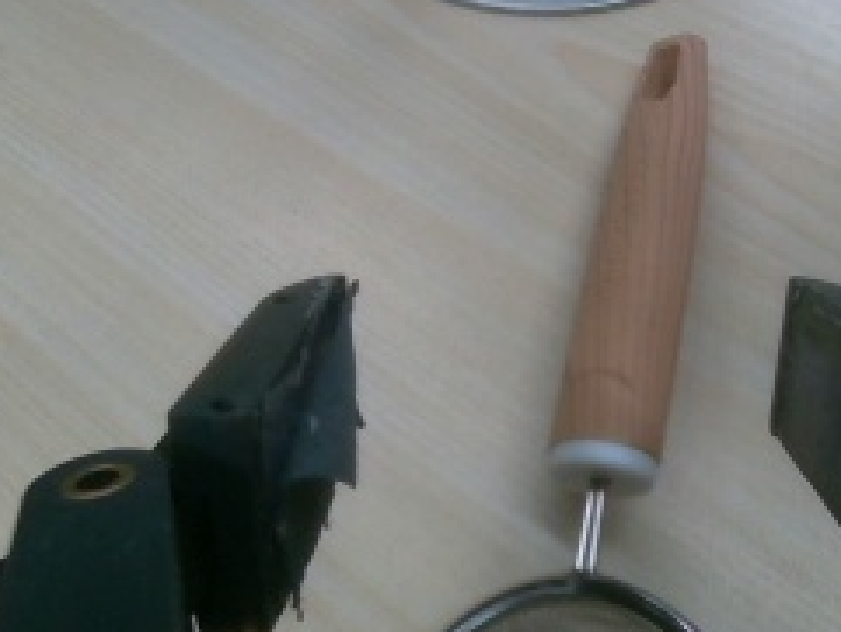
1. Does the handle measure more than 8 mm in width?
Yes.
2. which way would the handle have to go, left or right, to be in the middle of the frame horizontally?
Left.
